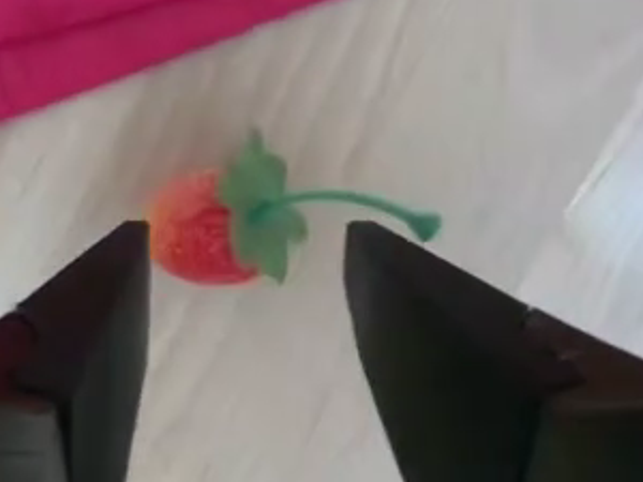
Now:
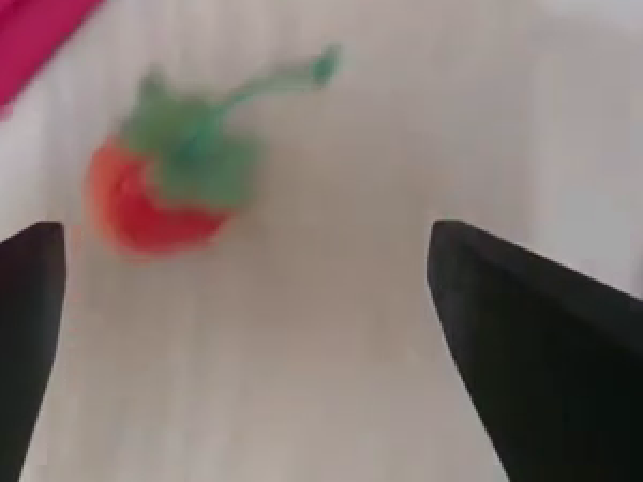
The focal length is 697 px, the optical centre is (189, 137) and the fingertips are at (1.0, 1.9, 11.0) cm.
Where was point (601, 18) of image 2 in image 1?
[600, 244]
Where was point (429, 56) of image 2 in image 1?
[469, 222]
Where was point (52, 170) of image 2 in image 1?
[119, 160]
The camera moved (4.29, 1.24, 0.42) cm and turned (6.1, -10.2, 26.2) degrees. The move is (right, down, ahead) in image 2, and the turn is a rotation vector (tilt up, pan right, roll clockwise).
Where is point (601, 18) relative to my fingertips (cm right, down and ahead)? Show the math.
Same point in image 1: (600, 244)
Lens distortion: small
Without the rotation = (600, 244) rotated by (-6.1, 10.2, -26.2) degrees = (814, 85)
Parallax in x = 814 − 601 = 213 px
Pixels from centre = 814 − 189 = 625 px
Depth = (focal length × move right − pixels from centre × move ahead) ÷ parallax = (697 × 4.29 − 625 × 0.42) ÷ 213 = (2990.13 − 262.5) ÷ 213 = 2727.63 ÷ 213 = 12.8 cm
Right of the camera = (x − centre x) × depth ÷ focal length = (601 − 189) × 12.8 ÷ 697 = 7.6 cm
Down from the camera = (y − centre y) × depth ÷ focal length = (18 − 137) × 12.8 ÷ 697 = -2.2 cm
Offset = (right, down, depth) − fingertips = (7.6, -2.2, 12.8) − (1.0, 1.9, 11.0) = (6.6, -4.1, 1.8) cm
If I closed now, would that point be between the fingertips? no
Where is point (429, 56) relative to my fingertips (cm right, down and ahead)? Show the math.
Same point in image 1: (469, 222)
Lens distortion: small
Without the rotation = (469, 222) rotated by (-6.1, 10.2, -26.2) degrees = (653, 130)
Parallax in x = 653 − 429 = 224 px
Pixels from centre = 653 − 189 = 464 px
Depth = (focal length × move right − pixels from centre × move ahead) ÷ parallax = (697 × 4.29 − 464 × 0.42) ÷ 224 = (2990.13 − 194.88) ÷ 224 = 2795.25 ÷ 224 = 12.5 cm
Right of the camera = (x − centre x) × depth ÷ focal length = (429 − 189) × 12.5 ÷ 697 = 4.3 cm
Down from the camera = (y − centre y) × depth ÷ focal length = (56 − 137) × 12.5 ÷ 697 = -1.5 cm
Offset = (right, down, depth) − fingertips = (4.3, -1.5, 12.5) − (1.0, 1.9, 11.0) = (3.3, -3.4, 1.5) cm
If I closed now, would that point be between the fingertips? no
